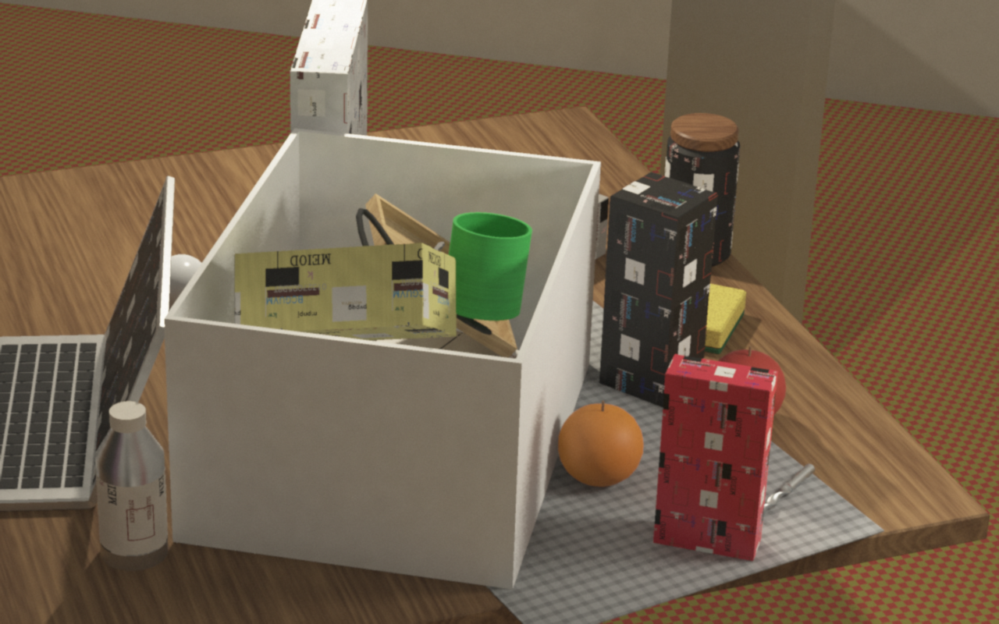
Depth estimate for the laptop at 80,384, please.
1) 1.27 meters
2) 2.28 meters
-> 2) 2.28 meters
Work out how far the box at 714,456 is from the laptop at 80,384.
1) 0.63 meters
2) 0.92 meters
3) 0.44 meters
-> 1) 0.63 meters
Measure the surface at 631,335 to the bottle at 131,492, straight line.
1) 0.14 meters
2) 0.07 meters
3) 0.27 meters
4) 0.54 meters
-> 4) 0.54 meters
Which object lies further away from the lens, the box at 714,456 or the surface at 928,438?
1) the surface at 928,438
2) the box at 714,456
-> 1) the surface at 928,438
